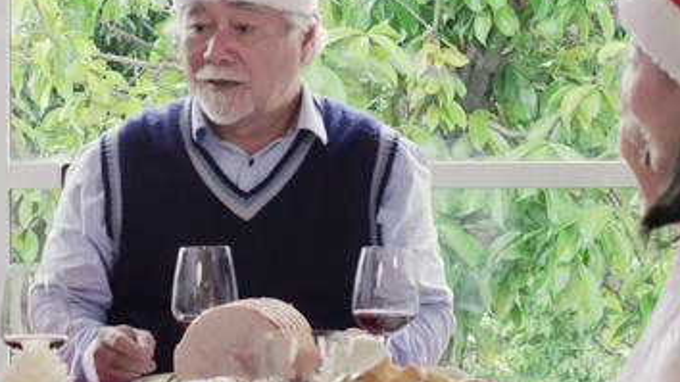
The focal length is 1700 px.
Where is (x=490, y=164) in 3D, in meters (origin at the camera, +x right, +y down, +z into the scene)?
(0.42, -0.07, 4.72)

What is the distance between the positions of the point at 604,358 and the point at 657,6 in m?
2.78

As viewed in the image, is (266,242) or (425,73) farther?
(425,73)

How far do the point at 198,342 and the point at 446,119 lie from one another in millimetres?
2408

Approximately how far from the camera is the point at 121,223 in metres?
3.48

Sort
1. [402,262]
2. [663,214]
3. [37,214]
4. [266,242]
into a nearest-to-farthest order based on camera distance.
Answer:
[663,214]
[402,262]
[266,242]
[37,214]

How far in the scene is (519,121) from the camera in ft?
15.7

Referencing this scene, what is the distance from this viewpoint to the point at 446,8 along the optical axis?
4.78 meters

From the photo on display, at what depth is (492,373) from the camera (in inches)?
189

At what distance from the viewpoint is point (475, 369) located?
4818 millimetres

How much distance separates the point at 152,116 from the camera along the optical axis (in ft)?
11.9

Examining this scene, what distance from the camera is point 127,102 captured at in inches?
189

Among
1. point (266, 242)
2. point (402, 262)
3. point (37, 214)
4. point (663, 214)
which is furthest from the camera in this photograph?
point (37, 214)

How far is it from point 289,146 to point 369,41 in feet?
4.08

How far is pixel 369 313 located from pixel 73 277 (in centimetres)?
111

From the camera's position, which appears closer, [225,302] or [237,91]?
[225,302]

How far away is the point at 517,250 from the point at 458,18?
668 millimetres

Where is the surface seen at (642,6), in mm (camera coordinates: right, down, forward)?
(380, -232, 2169)

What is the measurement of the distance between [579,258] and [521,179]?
27 cm

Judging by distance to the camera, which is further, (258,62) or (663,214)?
(258,62)

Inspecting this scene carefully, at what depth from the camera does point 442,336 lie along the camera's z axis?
11.0 ft

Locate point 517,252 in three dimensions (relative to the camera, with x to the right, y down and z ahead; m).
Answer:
(0.49, 0.17, 4.76)

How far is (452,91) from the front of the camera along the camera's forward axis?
4.77m
